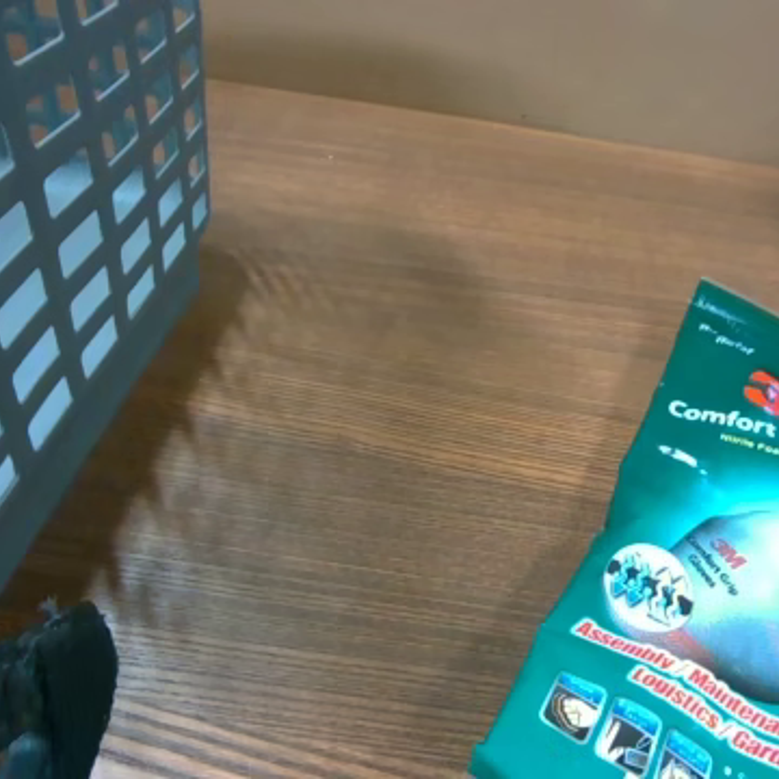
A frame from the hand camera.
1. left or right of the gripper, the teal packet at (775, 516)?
Pretty sure it's right.
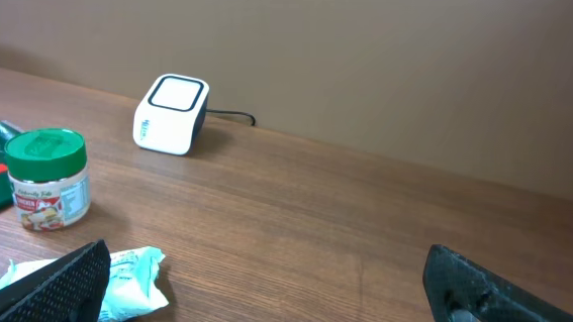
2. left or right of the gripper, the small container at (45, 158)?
Pretty sure it's left.
